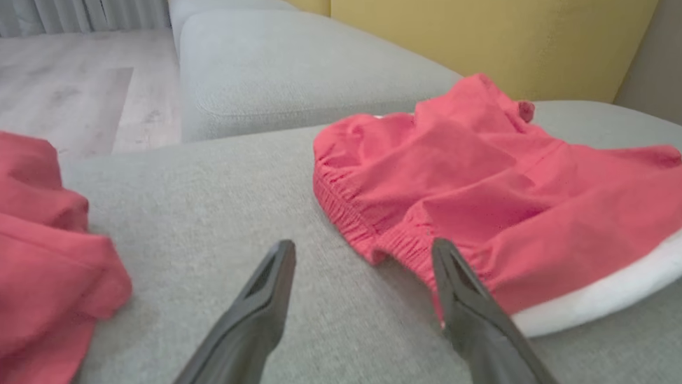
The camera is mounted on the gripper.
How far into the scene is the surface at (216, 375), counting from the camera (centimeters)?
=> ~6.4 cm
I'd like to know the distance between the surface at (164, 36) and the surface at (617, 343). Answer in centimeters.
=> ~316.9 cm
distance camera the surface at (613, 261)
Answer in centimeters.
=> ~15.6 cm
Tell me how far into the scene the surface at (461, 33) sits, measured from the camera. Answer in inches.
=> ~31.7 in
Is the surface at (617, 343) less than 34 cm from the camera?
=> yep
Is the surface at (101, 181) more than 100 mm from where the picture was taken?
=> yep
